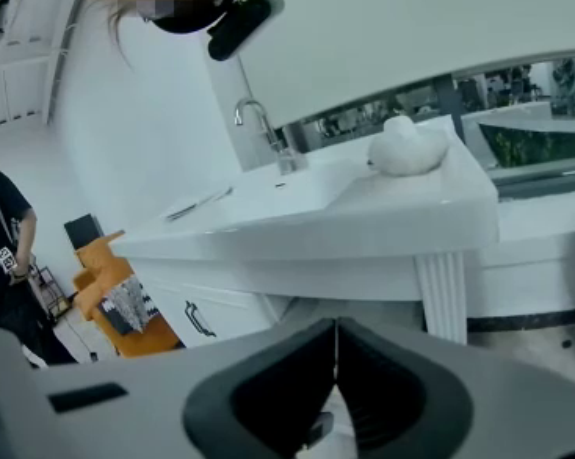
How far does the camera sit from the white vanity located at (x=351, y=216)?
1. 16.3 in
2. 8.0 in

2

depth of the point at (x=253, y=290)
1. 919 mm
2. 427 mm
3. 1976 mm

2

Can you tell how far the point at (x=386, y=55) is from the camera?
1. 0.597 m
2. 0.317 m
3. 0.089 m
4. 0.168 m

1

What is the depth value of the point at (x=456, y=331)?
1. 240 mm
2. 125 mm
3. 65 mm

1

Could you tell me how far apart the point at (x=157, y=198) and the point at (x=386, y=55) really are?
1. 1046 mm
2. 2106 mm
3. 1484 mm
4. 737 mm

3

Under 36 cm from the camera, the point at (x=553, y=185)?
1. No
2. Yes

1

